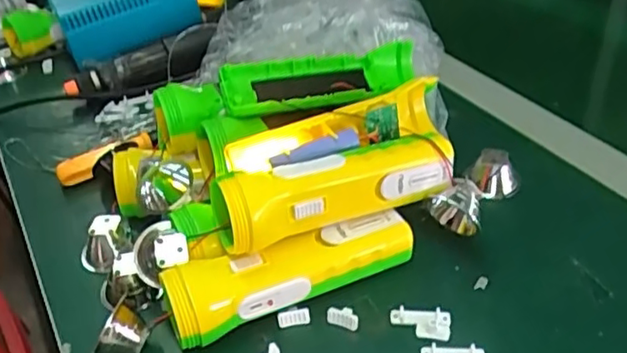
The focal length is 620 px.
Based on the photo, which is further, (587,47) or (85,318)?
(587,47)

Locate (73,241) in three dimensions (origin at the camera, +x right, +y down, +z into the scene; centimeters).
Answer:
(-19.6, 5.3, 51.1)

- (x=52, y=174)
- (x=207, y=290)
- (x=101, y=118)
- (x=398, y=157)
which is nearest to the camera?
(x=207, y=290)

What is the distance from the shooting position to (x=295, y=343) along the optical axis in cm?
39.3

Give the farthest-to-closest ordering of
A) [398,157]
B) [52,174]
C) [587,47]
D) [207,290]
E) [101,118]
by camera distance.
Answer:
1. [587,47]
2. [101,118]
3. [52,174]
4. [398,157]
5. [207,290]

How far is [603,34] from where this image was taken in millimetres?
1017

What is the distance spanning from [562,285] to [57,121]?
0.50 m

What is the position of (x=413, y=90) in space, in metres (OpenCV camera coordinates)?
(0.073, -0.063, 0.457)

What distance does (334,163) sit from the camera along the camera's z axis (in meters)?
0.41

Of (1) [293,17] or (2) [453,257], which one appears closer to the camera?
(2) [453,257]

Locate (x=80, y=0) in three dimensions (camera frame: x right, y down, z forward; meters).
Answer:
(-0.247, -0.187, 0.662)

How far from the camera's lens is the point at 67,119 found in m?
0.63

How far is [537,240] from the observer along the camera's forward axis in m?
0.44

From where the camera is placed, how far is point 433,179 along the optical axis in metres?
0.43

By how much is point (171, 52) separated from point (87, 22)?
9.4cm

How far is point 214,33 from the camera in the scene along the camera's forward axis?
2.157 ft

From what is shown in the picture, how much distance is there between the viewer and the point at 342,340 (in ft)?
1.28

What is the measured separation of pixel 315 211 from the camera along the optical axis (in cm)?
39.4

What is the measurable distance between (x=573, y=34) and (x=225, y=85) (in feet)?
2.59

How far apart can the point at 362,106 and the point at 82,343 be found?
0.24 m

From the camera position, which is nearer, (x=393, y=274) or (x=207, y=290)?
(x=207, y=290)

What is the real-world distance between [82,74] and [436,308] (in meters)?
0.44

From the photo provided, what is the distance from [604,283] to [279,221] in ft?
0.71
